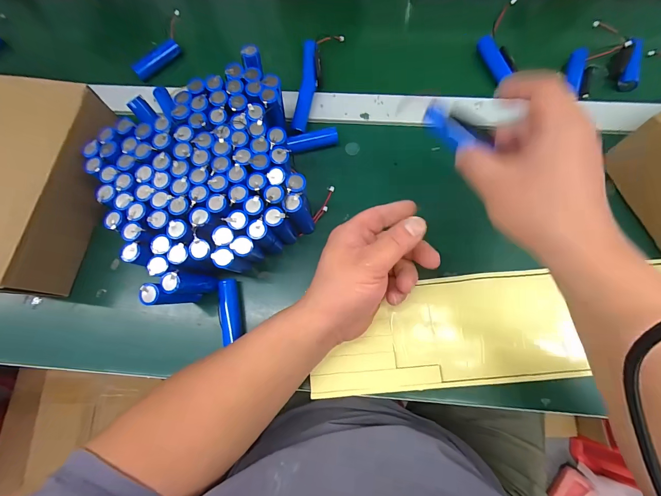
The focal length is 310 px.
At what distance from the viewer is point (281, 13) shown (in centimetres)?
80.4

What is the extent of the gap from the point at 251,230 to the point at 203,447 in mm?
168

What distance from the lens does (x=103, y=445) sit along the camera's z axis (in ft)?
0.759

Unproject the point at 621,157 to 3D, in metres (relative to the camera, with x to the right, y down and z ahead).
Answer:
(0.293, -0.092, 0.309)

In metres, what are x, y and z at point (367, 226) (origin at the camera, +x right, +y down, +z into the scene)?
(0.032, -0.019, 0.267)

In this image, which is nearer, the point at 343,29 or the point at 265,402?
the point at 265,402

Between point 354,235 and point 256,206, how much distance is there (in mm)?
91

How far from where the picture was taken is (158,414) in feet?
0.775

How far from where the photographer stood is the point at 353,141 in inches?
14.16

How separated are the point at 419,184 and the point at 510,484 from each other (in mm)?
398

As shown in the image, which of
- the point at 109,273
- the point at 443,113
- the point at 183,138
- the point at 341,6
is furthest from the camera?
the point at 341,6

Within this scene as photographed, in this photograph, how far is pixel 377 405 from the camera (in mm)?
453

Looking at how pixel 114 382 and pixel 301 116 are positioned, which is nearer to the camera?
pixel 301 116

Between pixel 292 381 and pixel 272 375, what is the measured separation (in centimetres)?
2.2

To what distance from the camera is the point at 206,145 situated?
0.288 m

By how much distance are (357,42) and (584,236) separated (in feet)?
2.939

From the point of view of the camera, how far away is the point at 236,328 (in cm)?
29.5

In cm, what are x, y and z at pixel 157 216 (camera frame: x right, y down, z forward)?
(-15.1, -2.8, 26.8)

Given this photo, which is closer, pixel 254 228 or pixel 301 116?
pixel 254 228

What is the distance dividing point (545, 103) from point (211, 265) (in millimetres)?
273

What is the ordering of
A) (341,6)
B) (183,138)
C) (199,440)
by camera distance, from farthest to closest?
(341,6), (183,138), (199,440)

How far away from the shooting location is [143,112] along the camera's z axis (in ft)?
1.049

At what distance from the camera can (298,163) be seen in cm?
34.2
